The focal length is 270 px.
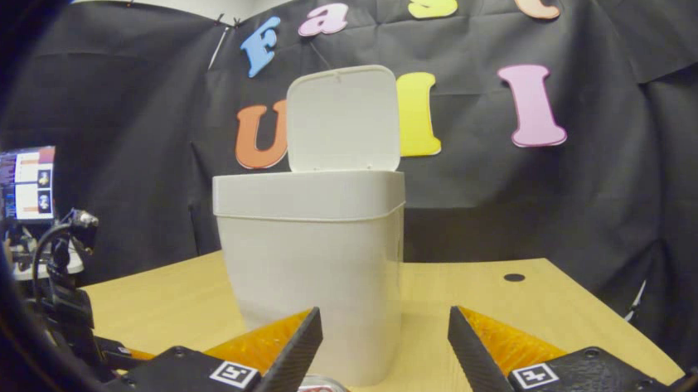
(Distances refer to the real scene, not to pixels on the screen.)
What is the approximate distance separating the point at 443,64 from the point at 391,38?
231 mm

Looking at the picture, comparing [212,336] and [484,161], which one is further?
[484,161]

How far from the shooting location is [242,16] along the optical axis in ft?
3.82

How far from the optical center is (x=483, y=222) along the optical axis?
25.49 inches

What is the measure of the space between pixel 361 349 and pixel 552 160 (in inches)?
27.02

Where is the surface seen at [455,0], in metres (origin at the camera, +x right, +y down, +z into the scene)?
(0.355, -0.838, 0.657)

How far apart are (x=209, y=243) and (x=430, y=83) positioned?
3.758 feet

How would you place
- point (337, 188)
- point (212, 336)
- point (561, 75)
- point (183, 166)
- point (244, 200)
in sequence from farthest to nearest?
point (183, 166), point (561, 75), point (212, 336), point (244, 200), point (337, 188)

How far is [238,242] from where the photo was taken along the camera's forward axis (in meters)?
0.25

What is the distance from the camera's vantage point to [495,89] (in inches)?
24.27

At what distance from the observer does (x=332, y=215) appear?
0.722 feet

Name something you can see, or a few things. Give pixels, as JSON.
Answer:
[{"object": "lit screen", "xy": [26, 183]}]

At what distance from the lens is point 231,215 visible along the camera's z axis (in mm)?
251

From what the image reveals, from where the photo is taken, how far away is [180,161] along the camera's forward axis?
1.05 metres

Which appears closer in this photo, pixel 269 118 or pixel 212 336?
pixel 212 336

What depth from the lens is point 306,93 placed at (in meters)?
0.41

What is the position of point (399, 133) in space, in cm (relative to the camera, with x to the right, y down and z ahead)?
(7.2, -10.6, 37.4)

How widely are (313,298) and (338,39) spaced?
1.01 meters
